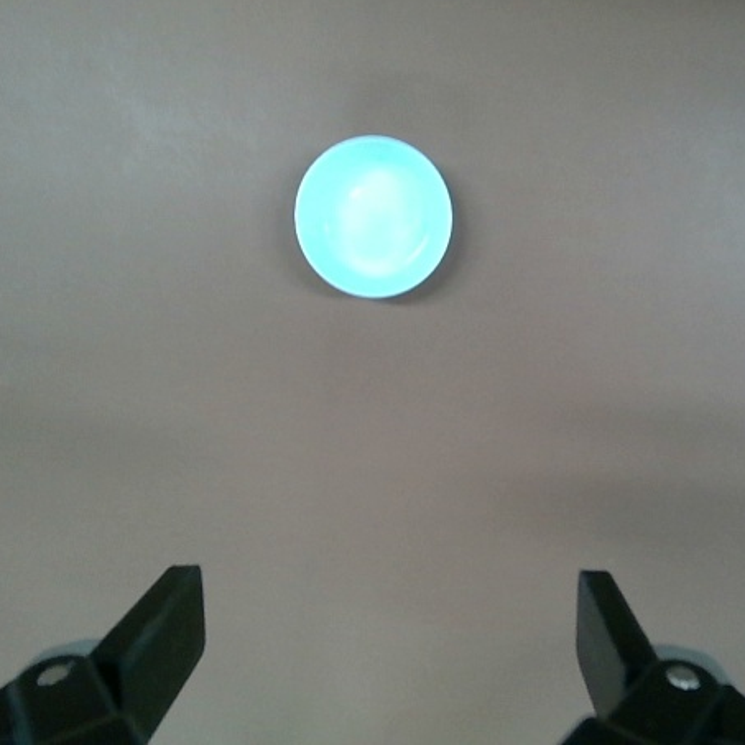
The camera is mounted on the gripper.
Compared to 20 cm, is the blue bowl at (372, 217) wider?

No

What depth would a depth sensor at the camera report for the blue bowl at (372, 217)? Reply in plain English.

It's about 50.9 cm away.

